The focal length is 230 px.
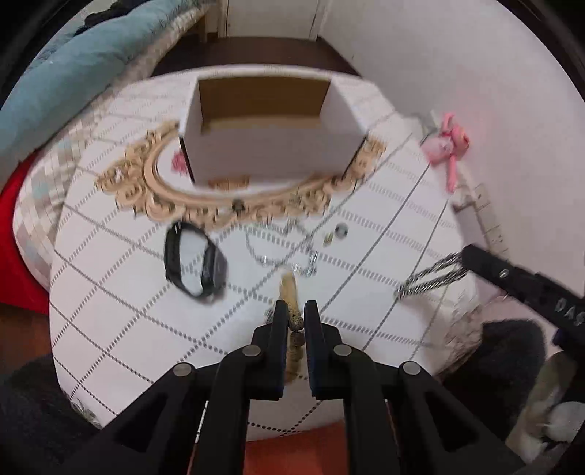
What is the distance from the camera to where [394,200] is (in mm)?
262

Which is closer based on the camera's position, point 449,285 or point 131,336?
point 131,336

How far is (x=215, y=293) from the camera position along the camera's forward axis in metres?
0.184

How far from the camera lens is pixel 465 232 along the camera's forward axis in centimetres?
69.9

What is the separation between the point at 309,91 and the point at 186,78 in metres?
0.248

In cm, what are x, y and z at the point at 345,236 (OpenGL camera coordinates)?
(5.3, 1.2, -22.8)

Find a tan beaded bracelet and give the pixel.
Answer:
(288, 288)

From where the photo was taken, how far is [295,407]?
16.0cm

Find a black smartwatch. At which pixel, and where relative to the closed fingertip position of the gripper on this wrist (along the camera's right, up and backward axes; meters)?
(193, 259), offset (-0.091, 0.024, -0.059)

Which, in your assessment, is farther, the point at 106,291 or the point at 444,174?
the point at 444,174

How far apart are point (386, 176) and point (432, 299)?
0.170m

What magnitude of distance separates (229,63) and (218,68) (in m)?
1.165

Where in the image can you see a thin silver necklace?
(281,251)

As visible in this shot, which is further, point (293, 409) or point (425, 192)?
point (425, 192)

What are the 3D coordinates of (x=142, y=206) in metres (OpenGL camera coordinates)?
(-0.161, 0.044, -0.196)

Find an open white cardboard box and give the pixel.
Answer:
(266, 128)

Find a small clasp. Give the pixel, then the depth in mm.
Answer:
(328, 239), 222 mm

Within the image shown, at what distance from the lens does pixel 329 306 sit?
199 millimetres

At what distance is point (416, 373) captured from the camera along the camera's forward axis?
62 millimetres

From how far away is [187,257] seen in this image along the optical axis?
7.45 inches

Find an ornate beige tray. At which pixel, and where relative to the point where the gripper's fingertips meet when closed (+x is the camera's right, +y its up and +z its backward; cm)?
[164,204], offset (-13.4, 8.0, -7.1)

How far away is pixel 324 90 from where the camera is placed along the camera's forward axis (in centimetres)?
24.5

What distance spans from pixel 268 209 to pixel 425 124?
0.876m
